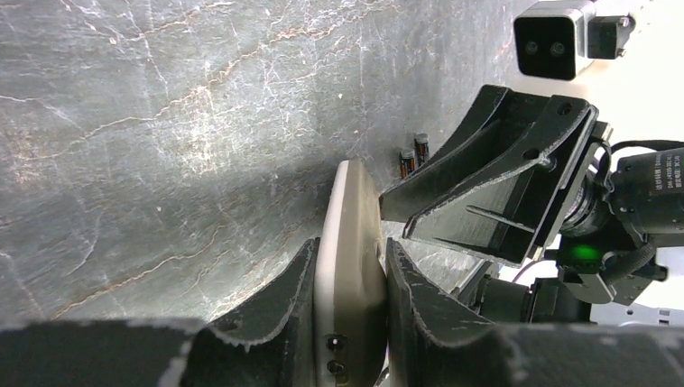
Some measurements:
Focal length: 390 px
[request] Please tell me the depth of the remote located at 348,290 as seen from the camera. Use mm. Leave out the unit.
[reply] 104
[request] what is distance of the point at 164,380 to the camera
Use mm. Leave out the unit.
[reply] 32
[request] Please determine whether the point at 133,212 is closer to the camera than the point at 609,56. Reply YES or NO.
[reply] YES
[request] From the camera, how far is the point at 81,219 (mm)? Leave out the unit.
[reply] 119
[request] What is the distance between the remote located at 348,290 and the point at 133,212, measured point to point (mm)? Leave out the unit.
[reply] 78
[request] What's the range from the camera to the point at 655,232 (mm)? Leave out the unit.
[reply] 249
